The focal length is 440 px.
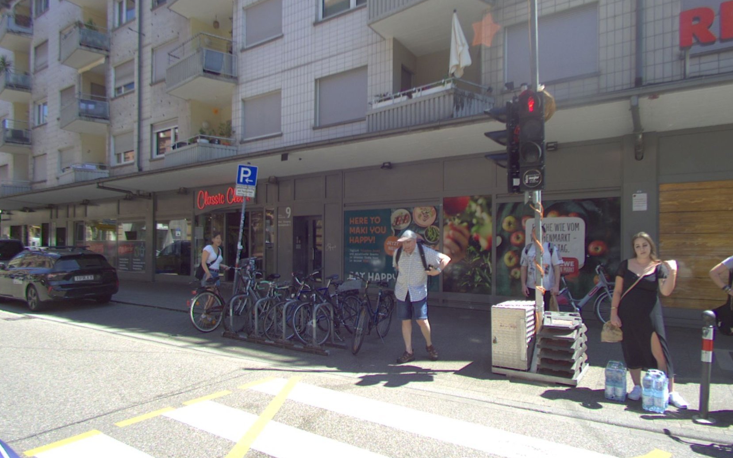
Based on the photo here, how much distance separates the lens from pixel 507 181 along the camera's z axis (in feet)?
30.7

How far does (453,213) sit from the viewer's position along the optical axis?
10.0 metres

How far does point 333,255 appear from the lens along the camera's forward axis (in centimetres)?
1409

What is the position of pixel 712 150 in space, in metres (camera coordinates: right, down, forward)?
(5.76, -1.27, 7.49)

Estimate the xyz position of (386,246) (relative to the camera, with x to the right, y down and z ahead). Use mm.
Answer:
(494, 439, 11000)

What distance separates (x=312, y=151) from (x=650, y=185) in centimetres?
676

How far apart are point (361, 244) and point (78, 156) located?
16.4 meters

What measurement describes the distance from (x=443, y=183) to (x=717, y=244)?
5.09m

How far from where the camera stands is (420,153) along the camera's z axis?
10.0 meters

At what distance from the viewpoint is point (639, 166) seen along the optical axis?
808cm

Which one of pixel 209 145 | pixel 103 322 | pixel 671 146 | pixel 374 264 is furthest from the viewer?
pixel 209 145

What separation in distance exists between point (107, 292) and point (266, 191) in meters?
5.25

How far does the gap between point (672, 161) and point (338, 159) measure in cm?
675

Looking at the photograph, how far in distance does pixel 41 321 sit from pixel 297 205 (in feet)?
21.7

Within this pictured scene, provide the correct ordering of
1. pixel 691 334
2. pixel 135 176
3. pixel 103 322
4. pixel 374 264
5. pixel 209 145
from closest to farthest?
pixel 691 334 → pixel 103 322 → pixel 374 264 → pixel 209 145 → pixel 135 176

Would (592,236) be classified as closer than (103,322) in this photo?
Yes

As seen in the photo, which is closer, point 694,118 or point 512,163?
point 694,118

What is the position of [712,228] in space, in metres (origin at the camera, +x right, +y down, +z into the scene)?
(5.75, -0.01, 7.45)

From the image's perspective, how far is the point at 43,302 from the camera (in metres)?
10.4

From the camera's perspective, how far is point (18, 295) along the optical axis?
11457 millimetres

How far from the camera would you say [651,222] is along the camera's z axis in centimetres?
787

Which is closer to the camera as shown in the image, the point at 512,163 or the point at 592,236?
the point at 592,236

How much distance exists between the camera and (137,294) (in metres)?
13.4
